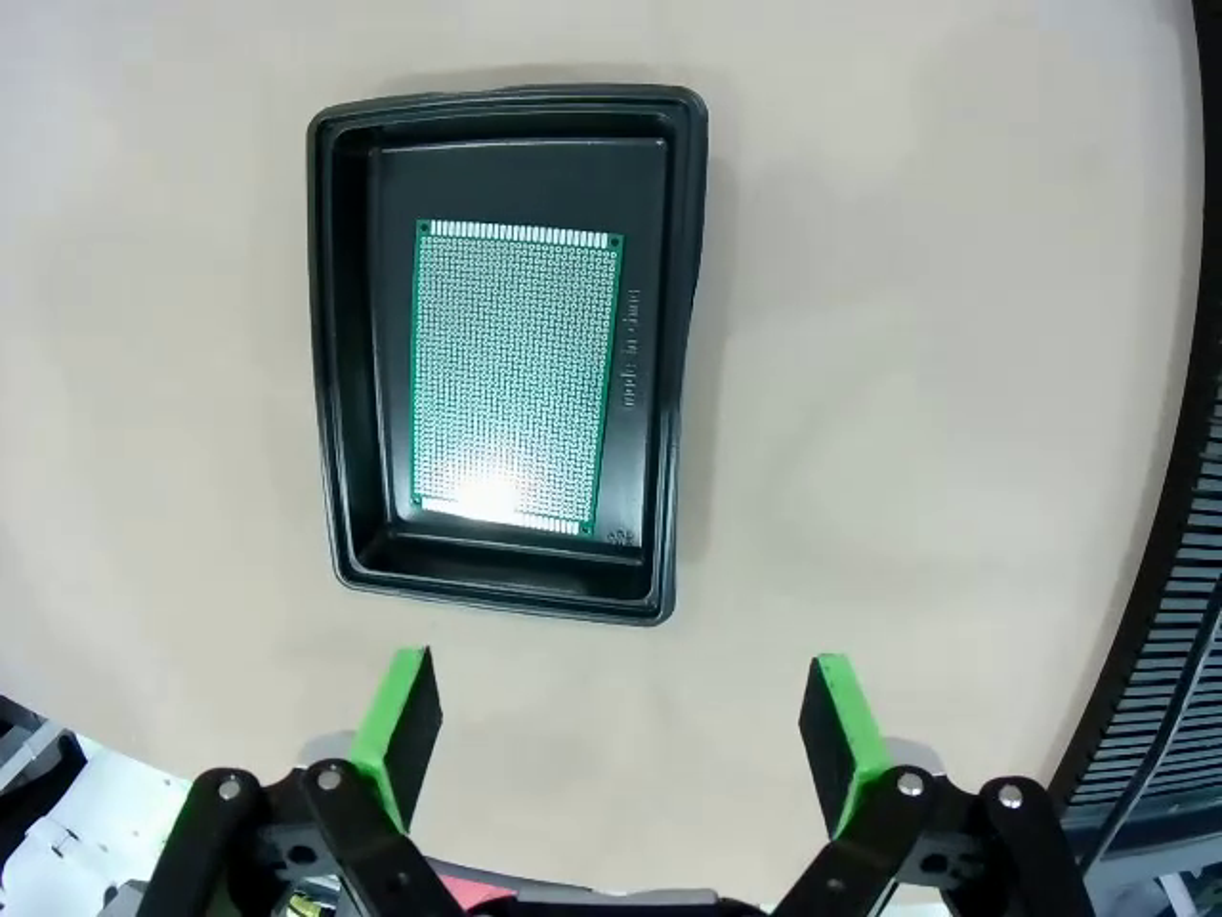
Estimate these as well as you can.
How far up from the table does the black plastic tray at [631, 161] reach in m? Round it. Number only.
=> 0.03
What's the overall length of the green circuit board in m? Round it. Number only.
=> 0.12
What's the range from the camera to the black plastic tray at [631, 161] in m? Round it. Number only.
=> 0.23
